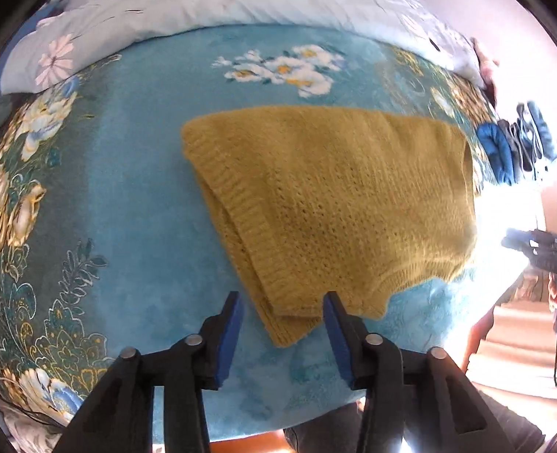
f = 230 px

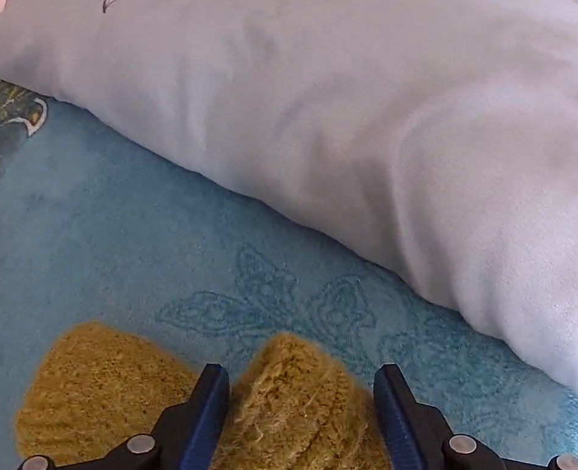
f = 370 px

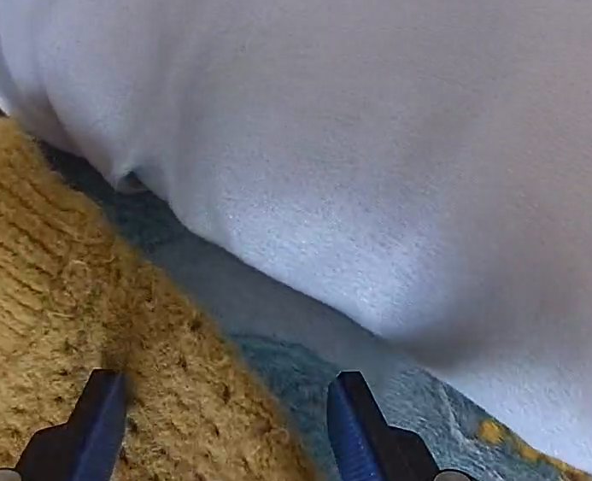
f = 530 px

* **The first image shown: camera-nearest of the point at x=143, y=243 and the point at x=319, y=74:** the point at x=143, y=243
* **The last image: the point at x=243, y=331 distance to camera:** 135 millimetres
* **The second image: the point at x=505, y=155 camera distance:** 135 millimetres
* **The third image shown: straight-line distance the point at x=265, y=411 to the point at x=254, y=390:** 5 millimetres
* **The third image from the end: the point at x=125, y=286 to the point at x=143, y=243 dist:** 52 millimetres
